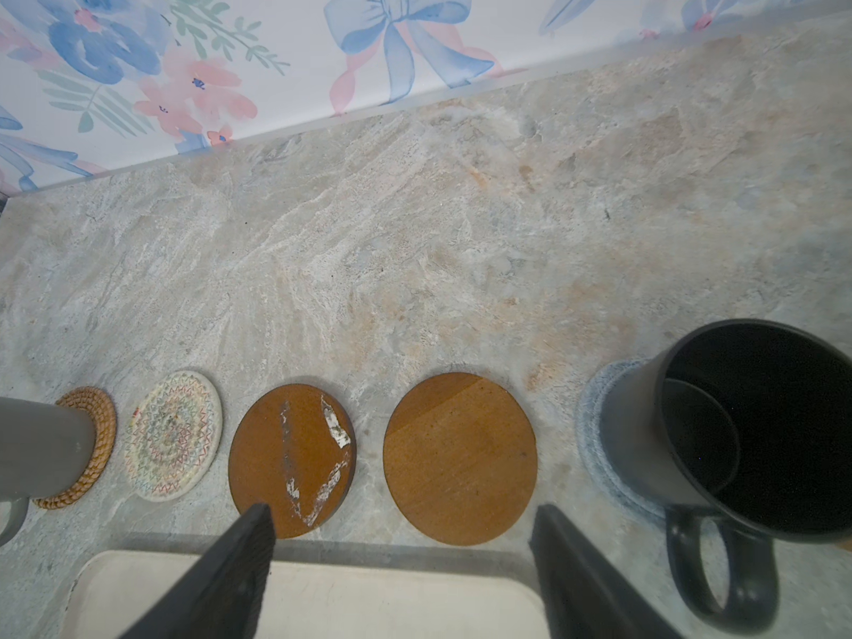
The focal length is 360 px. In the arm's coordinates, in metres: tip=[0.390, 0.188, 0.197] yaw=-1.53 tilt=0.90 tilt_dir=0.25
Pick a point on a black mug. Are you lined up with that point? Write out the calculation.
Black mug: at (750, 431)
Spot straight below the gripper: (462, 499)
Error right in the picture ≈ 0.172 m
Error up in the picture ≈ 0.034 m
Picture right, in the arm's axes = (cos(yaw), sin(yaw)) = (cos(-1.53), sin(-1.53)) = (0.041, -0.999)
Picture up, in the arm's axes = (-sin(yaw), cos(yaw)) = (0.999, 0.041)
Move = error right × picture right + error up × picture up = 0.172 × (0.041, -0.999) + 0.034 × (0.999, 0.041) = (0.041, -0.170) m
Target = tip + move = (0.390, 0.188) + (0.041, -0.170) = (0.431, 0.018) m
Distance to move = √(0.041² + (-0.170)²) = 0.175 m
Lined up (within 0.02 m)? 0.175 ≥ 0.02, so no
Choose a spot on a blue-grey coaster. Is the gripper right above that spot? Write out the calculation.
Blue-grey coaster: at (640, 507)
Spot straight below the gripper: (462, 499)
Error right in the picture ≈ 0.110 m
Error up in the picture ≈ -0.004 m
Picture right, in the arm's axes = (cos(yaw), sin(yaw)) = (cos(-1.53), sin(-1.53)) = (0.041, -0.999)
Picture up, in the arm's axes = (-sin(yaw), cos(yaw)) = (0.999, 0.041)
Move = error right × picture right + error up × picture up = 0.110 × (0.041, -0.999) + (-0.004) × (0.999, 0.041) = (0.001, -0.110) m
Target = tip + move = (0.390, 0.188) + (0.001, -0.110) = (0.391, 0.078) m
Distance to move = √(0.001² + (-0.110)²) = 0.110 m
Lined up (within 0.02 m)? 0.110 ≥ 0.02, so no
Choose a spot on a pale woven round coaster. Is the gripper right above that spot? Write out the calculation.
Pale woven round coaster: at (175, 427)
Spot straight below the gripper: (462, 499)
Error right in the picture ≈ -0.256 m
Error up in the picture ≈ 0.056 m
Picture right, in the arm's axes = (cos(yaw), sin(yaw)) = (cos(-1.53), sin(-1.53)) = (0.041, -0.999)
Picture up, in the arm's axes = (-sin(yaw), cos(yaw)) = (0.999, 0.041)
Move = error right × picture right + error up × picture up = -0.256 × (0.041, -0.999) + 0.056 × (0.999, 0.041) = (0.045, 0.258) m
Target = tip + move = (0.390, 0.188) + (0.045, 0.258) = (0.435, 0.446) m
Distance to move = √(0.045² + 0.258²) = 0.262 m
Lined up (within 0.02 m)? 0.262 ≥ 0.02, so no
